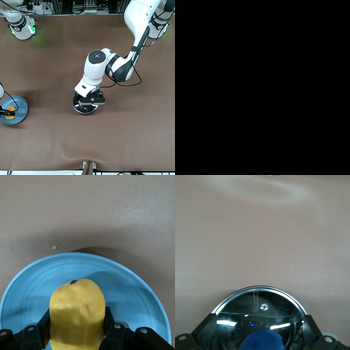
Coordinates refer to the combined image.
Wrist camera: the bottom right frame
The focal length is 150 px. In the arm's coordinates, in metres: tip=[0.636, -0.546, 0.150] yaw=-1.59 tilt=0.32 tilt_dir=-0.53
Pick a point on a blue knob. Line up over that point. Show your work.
Blue knob: pixel (261, 344)
Going straight down, the gripper lands at: (255, 313)
Offset right in the picture ≈ 0.003 m
Offset up in the picture ≈ -0.029 m
Picture right, in the arm's axes = (cos(yaw), sin(yaw)) = (cos(-1.59), sin(-1.59)) = (-0.019, -1.000)
Picture up, in the arm's axes = (-sin(yaw), cos(yaw)) = (1.000, -0.019)
Move = offset right × picture right + offset up × picture up = 0.003 × (-0.019, -1.000) + (-0.029) × (1.000, -0.019) = (-0.029, -0.002) m
Goal = tip + move = (0.636, -0.546) + (-0.029, -0.002) = (0.607, -0.548) m
Length of the move = √((-0.029)² + (-0.002)²) = 0.029 m
Lined up before moving (within 0.02 m)? 0.029 ≥ 0.02, so no
